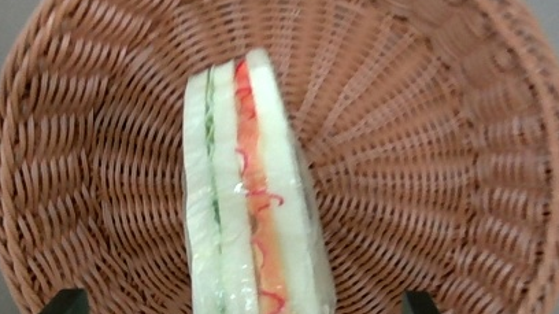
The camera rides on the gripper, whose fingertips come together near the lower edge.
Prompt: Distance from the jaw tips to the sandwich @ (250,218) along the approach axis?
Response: Only counting the approach direction, the sandwich @ (250,218) is forward of the fingertip plane by 5.4 centimeters.

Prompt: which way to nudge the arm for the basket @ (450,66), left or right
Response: Relative to the end effector, the basket @ (450,66) falls on the right.

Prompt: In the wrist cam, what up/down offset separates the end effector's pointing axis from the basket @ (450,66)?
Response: The tool-frame vertical offset from the gripper line to the basket @ (450,66) comes out to 6.5 centimeters up.

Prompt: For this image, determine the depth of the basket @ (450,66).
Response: The basket @ (450,66) sits 28.9 centimeters from the camera.

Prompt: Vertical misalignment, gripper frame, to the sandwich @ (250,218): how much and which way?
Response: In the end effector frame, the vertical misalignment between the approach axis and the sandwich @ (250,218) is 0.8 centimeters up.

